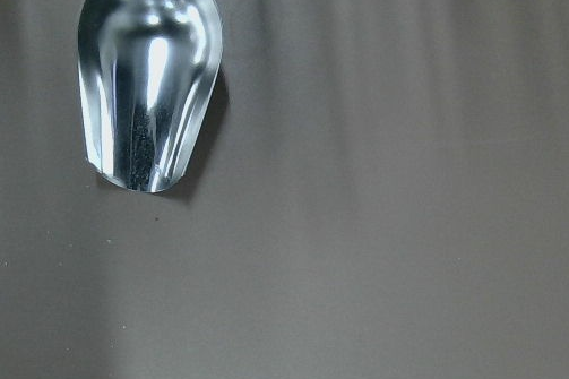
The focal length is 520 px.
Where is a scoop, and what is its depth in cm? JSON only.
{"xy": [151, 49], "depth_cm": 36.0}
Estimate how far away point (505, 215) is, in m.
0.393
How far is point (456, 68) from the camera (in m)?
0.394
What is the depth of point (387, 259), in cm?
38.8
